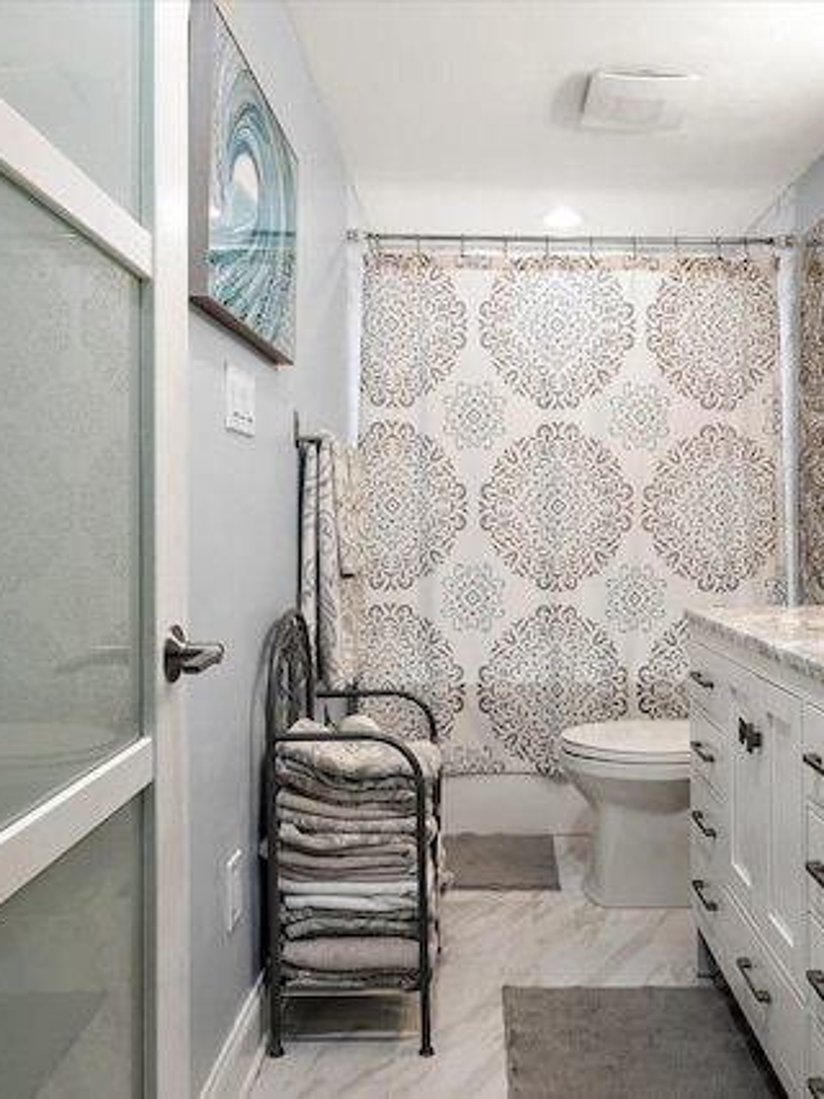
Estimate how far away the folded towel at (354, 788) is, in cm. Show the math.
Edges: (279, 778), (413, 797)
Real size: about 29.2 cm
Size in the image = sqrt((413 - 279)^2 + (797 - 778)^2) = 135 px
Focal length: about 960 px
Depth = focal length * real size / size in the image = 960 * 29.2 / 135 = 207.6 cm
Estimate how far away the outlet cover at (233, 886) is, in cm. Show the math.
Edges: (234, 850), (234, 929)
Real size: about 15.7 cm
Size in the image = 929 - 850 = 79 px
Depth = focal length * real size / size in the image = 960 * 15.7 / 79 = 190.8 cm
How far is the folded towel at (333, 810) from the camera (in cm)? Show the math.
Edges: (276, 801), (413, 813)
Real size: about 29.5 cm
Size in the image = sqrt((413 - 276)^2 + (813 - 801)^2) = 138 px
Depth = focal length * real size / size in the image = 960 * 29.5 / 138 = 205.2 cm
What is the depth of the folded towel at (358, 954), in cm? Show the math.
Edges: (281, 954), (419, 954)
Real size: about 29.1 cm
Size in the image = 419 - 281 = 138 px
Depth = focal length * real size / size in the image = 960 * 29.1 / 138 = 202.4 cm
